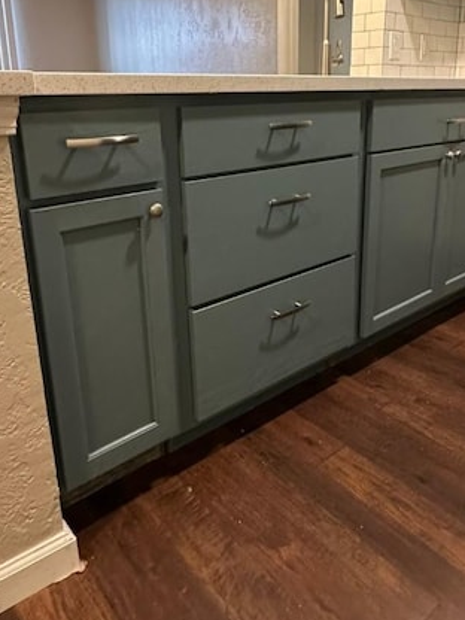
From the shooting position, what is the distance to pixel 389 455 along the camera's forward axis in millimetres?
1354

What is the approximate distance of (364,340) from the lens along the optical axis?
168cm

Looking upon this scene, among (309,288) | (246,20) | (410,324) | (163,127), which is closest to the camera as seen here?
(163,127)

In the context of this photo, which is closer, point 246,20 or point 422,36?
point 422,36

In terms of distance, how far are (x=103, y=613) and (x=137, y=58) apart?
15.3ft

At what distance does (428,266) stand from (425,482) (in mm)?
789

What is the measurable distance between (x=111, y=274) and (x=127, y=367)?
209 millimetres

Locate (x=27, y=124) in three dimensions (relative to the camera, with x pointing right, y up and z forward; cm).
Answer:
(-33, 31, 81)

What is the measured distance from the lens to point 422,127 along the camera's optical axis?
1509 mm

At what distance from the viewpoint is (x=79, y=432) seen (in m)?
1.08

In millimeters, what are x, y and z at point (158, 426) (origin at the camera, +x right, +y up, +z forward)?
(-160, -243, 1220)

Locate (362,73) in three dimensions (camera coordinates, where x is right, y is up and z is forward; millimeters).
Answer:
(607, 1101, 2172)

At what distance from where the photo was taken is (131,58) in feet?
15.3

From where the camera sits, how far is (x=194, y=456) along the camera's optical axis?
1.39 meters

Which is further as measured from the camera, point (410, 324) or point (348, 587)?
point (410, 324)

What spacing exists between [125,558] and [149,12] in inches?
172

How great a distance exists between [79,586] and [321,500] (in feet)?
1.69

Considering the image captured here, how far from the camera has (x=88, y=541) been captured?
1.17 metres

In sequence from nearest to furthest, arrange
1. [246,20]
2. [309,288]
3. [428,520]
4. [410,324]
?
[428,520]
[309,288]
[410,324]
[246,20]

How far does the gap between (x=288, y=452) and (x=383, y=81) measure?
3.33 feet

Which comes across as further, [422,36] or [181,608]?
[422,36]

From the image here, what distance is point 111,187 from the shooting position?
94 centimetres

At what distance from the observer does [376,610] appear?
1.01 m
